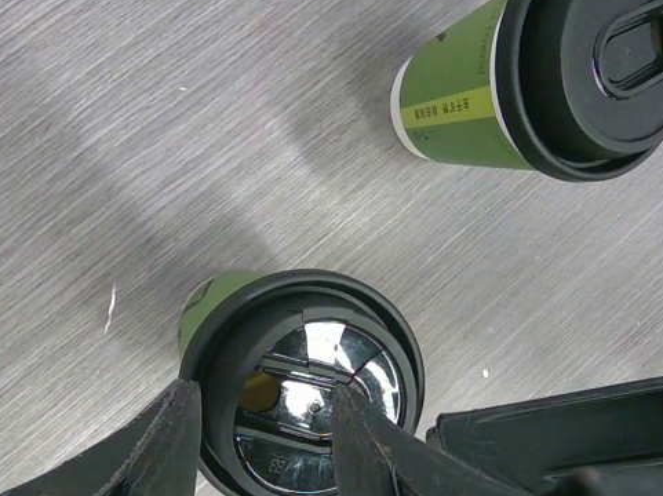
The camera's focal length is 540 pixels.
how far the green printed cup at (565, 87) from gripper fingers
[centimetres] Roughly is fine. That's about 15 cm.
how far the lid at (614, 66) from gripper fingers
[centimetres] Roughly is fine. That's about 17 cm.
